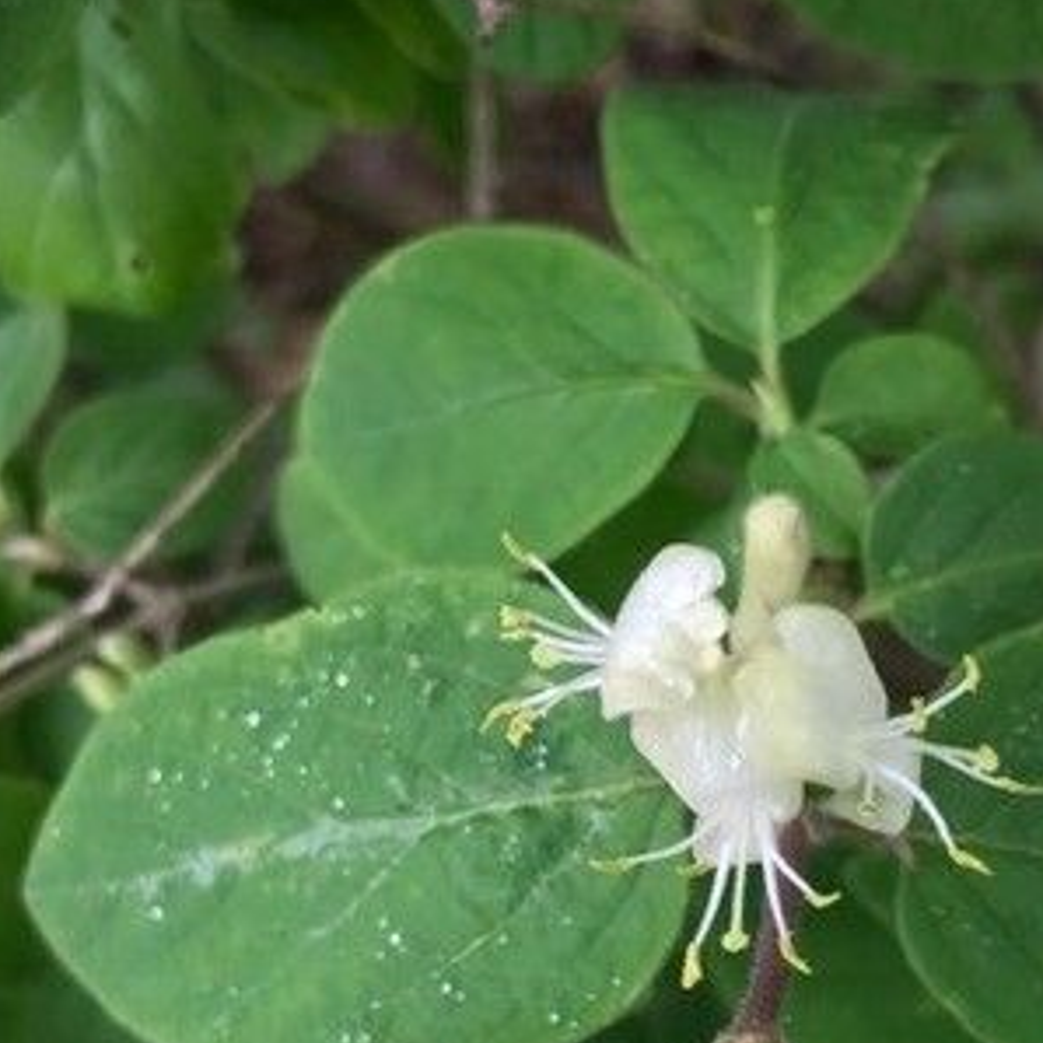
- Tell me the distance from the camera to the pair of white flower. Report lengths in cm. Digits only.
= 16.6
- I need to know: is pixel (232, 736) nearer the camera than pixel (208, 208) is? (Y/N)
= Y
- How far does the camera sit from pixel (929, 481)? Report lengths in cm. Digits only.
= 19.1
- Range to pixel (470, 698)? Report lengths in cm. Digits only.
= 18.1
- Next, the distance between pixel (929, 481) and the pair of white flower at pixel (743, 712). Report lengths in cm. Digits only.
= 3.0
